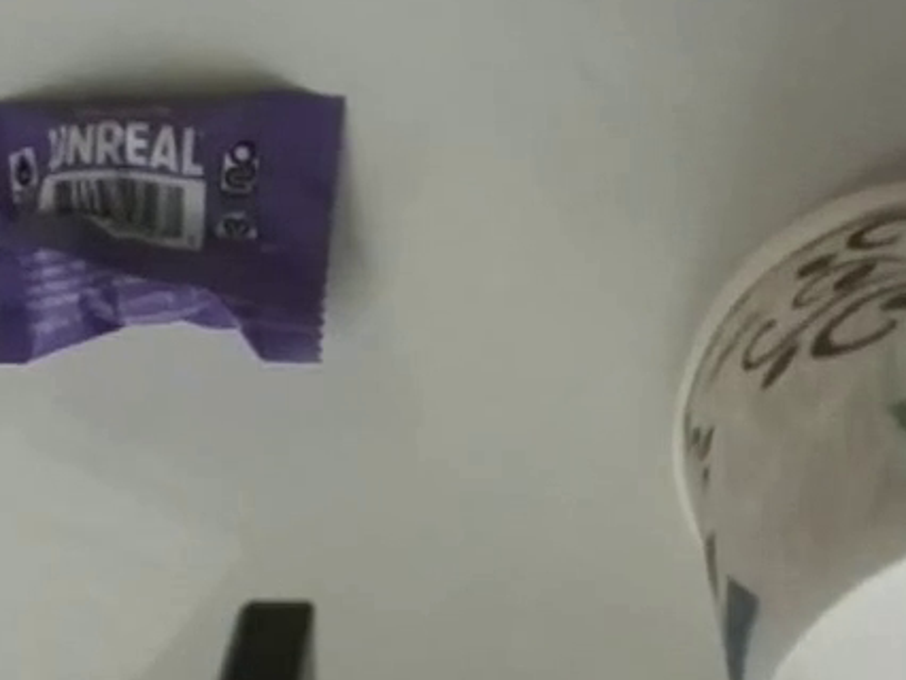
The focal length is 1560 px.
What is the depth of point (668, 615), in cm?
30.5
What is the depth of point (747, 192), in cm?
27.4
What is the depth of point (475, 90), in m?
0.277
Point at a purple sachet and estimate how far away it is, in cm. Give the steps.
Pixel: (145, 205)
Opposite edges: (151, 100), (151, 321)
Size in pixels = 321 - 100 = 221 px
Real size ≈ 4.0 cm
Distance = focal length * real size / size in pixels = 1560 * 4.0 / 221 = 28.2 cm
